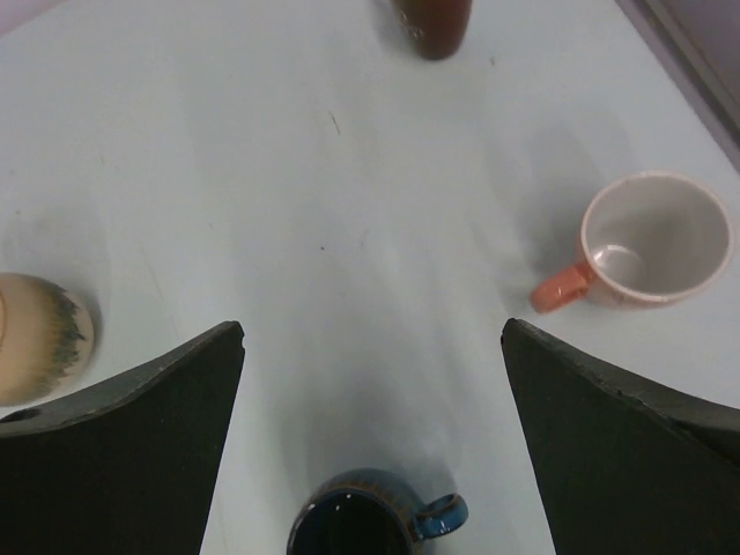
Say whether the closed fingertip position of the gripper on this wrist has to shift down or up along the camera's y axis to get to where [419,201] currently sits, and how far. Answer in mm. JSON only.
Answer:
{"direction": "up", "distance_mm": 75}

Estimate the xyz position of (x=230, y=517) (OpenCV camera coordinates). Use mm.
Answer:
(-102, 168, 317)

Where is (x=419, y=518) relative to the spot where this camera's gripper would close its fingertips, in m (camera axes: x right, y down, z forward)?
(0.025, 0.111, 0.091)

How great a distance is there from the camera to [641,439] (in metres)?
0.073

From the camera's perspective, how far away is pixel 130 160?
0.421 meters

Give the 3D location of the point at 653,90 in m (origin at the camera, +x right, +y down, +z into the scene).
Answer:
(0.198, -0.135, 0.318)

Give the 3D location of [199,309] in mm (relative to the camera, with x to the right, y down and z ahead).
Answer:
(-141, 23, 362)

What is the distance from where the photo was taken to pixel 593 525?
0.293 feet

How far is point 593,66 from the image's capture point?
333 millimetres

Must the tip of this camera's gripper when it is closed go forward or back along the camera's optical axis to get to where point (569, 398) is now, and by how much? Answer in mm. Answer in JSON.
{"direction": "back", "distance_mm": 50}

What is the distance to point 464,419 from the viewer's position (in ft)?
0.971

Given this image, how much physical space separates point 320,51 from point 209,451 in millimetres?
372

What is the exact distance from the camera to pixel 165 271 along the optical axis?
0.379 metres

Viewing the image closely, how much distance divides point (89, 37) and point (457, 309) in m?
0.487

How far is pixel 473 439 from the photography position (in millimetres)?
292

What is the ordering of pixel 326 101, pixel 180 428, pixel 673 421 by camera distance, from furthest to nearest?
pixel 326 101
pixel 180 428
pixel 673 421

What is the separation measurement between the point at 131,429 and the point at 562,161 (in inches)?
12.48

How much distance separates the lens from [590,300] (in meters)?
0.282

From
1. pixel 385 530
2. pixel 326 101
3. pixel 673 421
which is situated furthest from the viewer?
pixel 326 101

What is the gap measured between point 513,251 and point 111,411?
277mm

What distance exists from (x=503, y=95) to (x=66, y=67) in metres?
0.454

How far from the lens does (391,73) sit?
1.227 ft

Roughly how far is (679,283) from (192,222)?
0.351m

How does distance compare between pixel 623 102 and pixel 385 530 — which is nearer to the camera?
pixel 385 530

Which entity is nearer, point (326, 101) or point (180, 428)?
point (180, 428)

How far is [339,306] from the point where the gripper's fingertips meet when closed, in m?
0.186

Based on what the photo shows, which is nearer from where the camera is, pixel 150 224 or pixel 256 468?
pixel 256 468
